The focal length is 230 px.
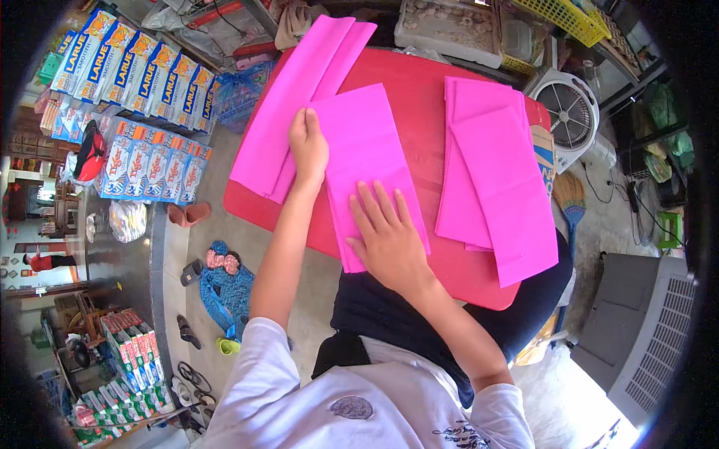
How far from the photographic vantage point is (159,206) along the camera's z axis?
3.353 ft

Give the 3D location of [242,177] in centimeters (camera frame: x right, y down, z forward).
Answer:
(-21.8, -9.6, 42.1)

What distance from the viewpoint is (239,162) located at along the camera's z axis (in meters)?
0.42

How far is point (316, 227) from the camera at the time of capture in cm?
39.8

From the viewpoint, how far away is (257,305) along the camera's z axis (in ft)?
1.17

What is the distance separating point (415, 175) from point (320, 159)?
0.517 ft

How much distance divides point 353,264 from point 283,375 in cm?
21.3

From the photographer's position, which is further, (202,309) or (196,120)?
(202,309)

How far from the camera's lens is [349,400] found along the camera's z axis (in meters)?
0.26

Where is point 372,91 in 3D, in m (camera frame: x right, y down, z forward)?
(0.034, -0.221, 0.335)

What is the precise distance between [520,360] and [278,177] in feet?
3.48

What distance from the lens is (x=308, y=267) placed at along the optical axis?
90.2 cm

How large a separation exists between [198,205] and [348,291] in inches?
36.62

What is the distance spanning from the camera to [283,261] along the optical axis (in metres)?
0.36

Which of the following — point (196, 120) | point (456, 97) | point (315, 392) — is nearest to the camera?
point (315, 392)

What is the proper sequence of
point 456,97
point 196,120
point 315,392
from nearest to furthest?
point 315,392 < point 456,97 < point 196,120

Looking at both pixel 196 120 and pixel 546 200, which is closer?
pixel 546 200

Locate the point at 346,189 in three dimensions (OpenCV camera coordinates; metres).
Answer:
(-0.009, -0.060, 0.382)

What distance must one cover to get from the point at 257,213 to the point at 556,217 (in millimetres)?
1042

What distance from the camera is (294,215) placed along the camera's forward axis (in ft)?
1.15

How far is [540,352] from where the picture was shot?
1.932ft

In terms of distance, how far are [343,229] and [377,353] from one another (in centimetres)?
28.4

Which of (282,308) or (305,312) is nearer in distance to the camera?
(282,308)
